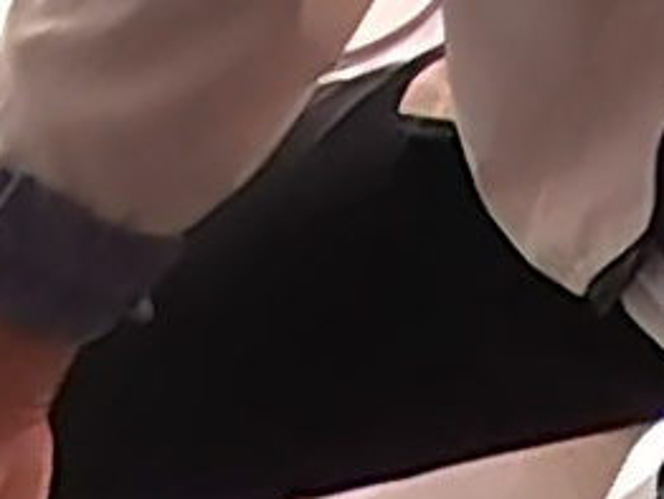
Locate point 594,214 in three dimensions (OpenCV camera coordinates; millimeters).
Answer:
(69, -9, 423)

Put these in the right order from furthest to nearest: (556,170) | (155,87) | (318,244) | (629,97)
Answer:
(318,244), (155,87), (556,170), (629,97)

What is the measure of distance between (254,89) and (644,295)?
6.14 inches

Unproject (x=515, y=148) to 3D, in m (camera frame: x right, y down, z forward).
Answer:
(0.050, -0.028, 0.437)

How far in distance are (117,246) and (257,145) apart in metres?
0.057

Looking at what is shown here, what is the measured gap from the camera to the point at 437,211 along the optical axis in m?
0.610

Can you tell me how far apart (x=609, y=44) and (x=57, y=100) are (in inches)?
7.44

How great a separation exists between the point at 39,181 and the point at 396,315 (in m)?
0.185

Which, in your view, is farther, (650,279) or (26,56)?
(26,56)

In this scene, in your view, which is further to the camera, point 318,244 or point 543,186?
point 318,244

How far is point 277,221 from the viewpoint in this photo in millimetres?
619

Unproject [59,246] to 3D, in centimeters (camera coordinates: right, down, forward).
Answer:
(-8.5, -0.1, 48.8)

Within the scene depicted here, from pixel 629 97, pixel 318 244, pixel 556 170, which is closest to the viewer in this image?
pixel 629 97

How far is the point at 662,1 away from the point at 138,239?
0.212 metres

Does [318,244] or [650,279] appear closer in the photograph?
[650,279]

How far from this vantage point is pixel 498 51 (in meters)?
0.405

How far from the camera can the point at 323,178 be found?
623 millimetres

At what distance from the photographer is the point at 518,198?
1.515 feet

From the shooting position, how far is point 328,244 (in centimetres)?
60.8

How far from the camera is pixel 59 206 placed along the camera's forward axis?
1.599 ft

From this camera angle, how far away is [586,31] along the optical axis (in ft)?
1.224

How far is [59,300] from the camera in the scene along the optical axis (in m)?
0.493
